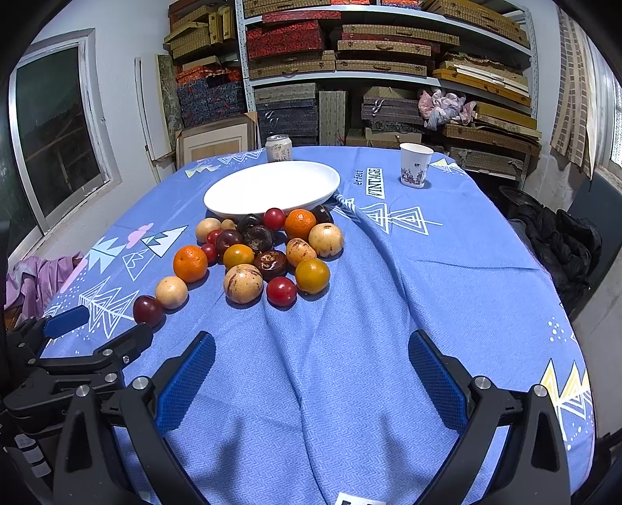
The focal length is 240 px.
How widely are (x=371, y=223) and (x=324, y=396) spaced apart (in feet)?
0.75

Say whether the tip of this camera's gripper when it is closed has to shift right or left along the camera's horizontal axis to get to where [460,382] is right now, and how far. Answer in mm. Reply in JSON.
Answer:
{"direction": "right", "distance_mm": 50}

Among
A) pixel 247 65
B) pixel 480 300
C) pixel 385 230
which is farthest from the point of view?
pixel 247 65

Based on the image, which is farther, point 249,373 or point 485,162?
point 485,162

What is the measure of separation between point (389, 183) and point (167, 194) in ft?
1.84

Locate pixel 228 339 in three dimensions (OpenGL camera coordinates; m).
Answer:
(-0.084, -0.074, -0.221)

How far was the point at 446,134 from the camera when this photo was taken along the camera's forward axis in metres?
1.04

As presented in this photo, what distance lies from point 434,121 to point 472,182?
0.86 m

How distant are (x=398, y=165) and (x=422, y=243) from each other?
0.34 meters

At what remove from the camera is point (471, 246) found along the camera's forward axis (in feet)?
0.98

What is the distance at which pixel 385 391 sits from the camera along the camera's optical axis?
16.9cm

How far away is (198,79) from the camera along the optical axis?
1174 millimetres

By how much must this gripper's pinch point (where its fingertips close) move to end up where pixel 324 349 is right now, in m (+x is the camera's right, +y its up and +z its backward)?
(0.010, -0.039, -0.077)

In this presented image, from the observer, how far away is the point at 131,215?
46.8 centimetres

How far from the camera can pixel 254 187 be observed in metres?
0.48

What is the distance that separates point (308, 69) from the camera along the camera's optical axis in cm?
104.2

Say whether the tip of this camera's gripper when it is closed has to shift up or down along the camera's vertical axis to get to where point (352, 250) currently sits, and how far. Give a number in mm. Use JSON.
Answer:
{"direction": "up", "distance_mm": 55}

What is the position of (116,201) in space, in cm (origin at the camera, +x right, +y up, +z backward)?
(-120.3, 39.3, -105.9)

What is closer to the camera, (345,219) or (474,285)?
(474,285)

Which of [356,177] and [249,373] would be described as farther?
[356,177]

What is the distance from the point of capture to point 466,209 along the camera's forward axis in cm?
37.6

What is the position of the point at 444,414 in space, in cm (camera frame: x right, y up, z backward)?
(4.9, -5.5, -6.6)

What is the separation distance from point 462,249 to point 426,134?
126.5 cm

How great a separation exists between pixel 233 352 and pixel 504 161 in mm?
1688

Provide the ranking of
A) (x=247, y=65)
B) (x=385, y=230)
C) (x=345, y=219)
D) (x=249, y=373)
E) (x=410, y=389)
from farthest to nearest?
(x=247, y=65), (x=345, y=219), (x=385, y=230), (x=249, y=373), (x=410, y=389)

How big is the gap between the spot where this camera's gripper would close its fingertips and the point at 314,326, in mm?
101

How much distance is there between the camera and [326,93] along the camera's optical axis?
1.17 meters
